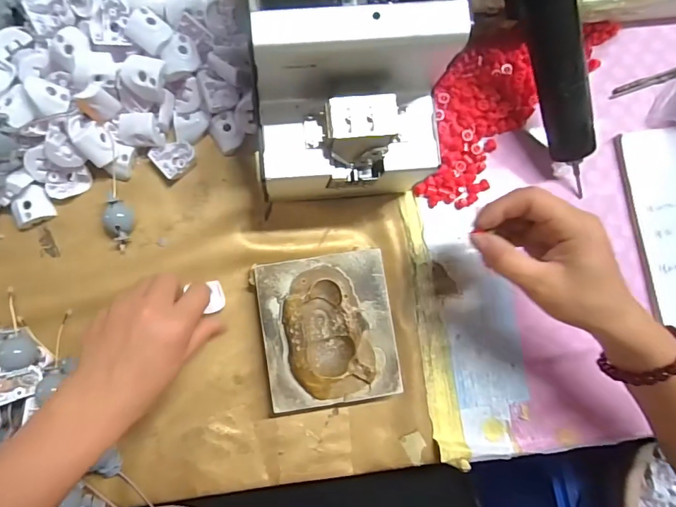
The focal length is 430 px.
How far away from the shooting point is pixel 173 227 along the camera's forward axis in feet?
1.17

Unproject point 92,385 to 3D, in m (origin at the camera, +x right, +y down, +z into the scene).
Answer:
(-0.154, 0.083, 0.253)

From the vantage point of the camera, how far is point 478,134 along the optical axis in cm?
39.7

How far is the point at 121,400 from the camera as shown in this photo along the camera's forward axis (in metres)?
0.26

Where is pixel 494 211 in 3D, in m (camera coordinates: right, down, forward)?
(0.104, -0.028, 0.301)

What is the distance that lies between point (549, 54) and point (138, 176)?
1.137 ft

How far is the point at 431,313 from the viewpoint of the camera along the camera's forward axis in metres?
0.38

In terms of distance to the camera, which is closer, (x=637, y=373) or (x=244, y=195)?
(x=637, y=373)

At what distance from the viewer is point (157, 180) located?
1.172ft

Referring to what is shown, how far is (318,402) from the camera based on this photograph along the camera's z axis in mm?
336

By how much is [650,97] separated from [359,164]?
1.080ft

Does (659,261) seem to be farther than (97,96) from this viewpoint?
Yes

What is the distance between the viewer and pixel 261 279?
1.108ft

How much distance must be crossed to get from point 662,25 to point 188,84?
47.4 centimetres

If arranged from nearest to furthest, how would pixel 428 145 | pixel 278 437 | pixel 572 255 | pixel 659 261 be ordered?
pixel 572 255
pixel 428 145
pixel 278 437
pixel 659 261

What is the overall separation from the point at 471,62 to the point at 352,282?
23.5cm

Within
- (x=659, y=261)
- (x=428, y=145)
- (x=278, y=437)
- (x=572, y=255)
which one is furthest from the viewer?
(x=659, y=261)

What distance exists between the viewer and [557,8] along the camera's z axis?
1.086ft

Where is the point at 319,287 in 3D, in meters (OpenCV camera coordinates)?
(-0.016, 0.027, 0.341)

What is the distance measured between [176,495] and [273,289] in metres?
0.19

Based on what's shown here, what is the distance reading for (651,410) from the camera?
0.33 m

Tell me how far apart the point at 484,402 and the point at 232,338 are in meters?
0.22
